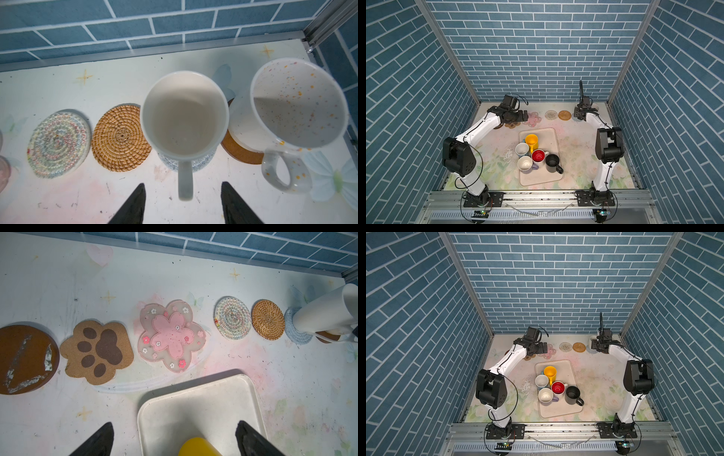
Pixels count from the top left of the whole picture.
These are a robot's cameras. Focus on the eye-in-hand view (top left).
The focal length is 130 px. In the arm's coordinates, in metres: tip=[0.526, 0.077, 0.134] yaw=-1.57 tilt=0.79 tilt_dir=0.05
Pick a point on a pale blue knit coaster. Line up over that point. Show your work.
Pale blue knit coaster: at (201, 164)
Spot straight below the gripper: (181, 185)
Gap right in the image: about 0.030 m
Gap up in the image: about 0.015 m
Image right, in the arm's axes = (cos(yaw), sin(yaw)) = (cos(-1.57), sin(-1.57)) = (0.001, -1.000)
Image up, in the arm's axes = (-sin(yaw), cos(yaw)) = (1.000, 0.001)
Move = gap right * image right + gap up * image up = 0.030 * (0.001, -1.000) + 0.015 * (1.000, 0.001) = (0.015, -0.030) m
Target = tip + move = (0.526, 0.077) + (0.015, -0.030) = (0.541, 0.047) m
Length of the move = sqrt(0.015^2 + (-0.030)^2) = 0.034 m
Already lined up (within 0.02 m)? 0.034 >= 0.02, so no
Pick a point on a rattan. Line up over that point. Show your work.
Rattan: at (120, 137)
Spot straight below the gripper: (181, 185)
Gap right in the image: about -0.110 m
Gap up in the image: about 0.055 m
Image right, in the arm's axes = (cos(yaw), sin(yaw)) = (cos(-1.57), sin(-1.57)) = (0.001, -1.000)
Image up, in the arm's axes = (-sin(yaw), cos(yaw)) = (1.000, 0.001)
Move = gap right * image right + gap up * image up = -0.110 * (0.001, -1.000) + 0.055 * (1.000, 0.001) = (0.055, 0.110) m
Target = tip + move = (0.526, 0.077) + (0.055, 0.110) = (0.581, 0.187) m
Length of the move = sqrt(0.055^2 + 0.110^2) = 0.123 m
Already lined up (within 0.02 m)? 0.123 >= 0.02, so no
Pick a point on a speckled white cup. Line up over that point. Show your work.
Speckled white cup: at (296, 104)
Spot straight below the gripper: (181, 185)
Gap right in the image: about 0.149 m
Gap up in the image: about 0.084 m
Image right, in the arm's axes = (cos(yaw), sin(yaw)) = (cos(-1.57), sin(-1.57)) = (0.001, -1.000)
Image up, in the arm's axes = (-sin(yaw), cos(yaw)) = (1.000, 0.001)
Move = gap right * image right + gap up * image up = 0.149 * (0.001, -1.000) + 0.084 * (1.000, 0.001) = (0.084, -0.149) m
Target = tip + move = (0.526, 0.077) + (0.084, -0.149) = (0.610, -0.072) m
Length of the move = sqrt(0.084^2 + (-0.149)^2) = 0.171 m
Already lined up (within 0.02 m)? 0.171 >= 0.02, so no
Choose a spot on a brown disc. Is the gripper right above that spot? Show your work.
Brown disc: at (240, 153)
Spot straight below the gripper: (181, 185)
Gap right in the image: about 0.091 m
Gap up in the image: about 0.030 m
Image right, in the arm's axes = (cos(yaw), sin(yaw)) = (cos(-1.57), sin(-1.57)) = (0.001, -1.000)
Image up, in the arm's axes = (-sin(yaw), cos(yaw)) = (1.000, 0.001)
Move = gap right * image right + gap up * image up = 0.091 * (0.001, -1.000) + 0.030 * (1.000, 0.001) = (0.030, -0.091) m
Target = tip + move = (0.526, 0.077) + (0.030, -0.091) = (0.556, -0.014) m
Length of the move = sqrt(0.030^2 + (-0.091)^2) = 0.096 m
Lined up (within 0.02 m)? 0.096 >= 0.02, so no
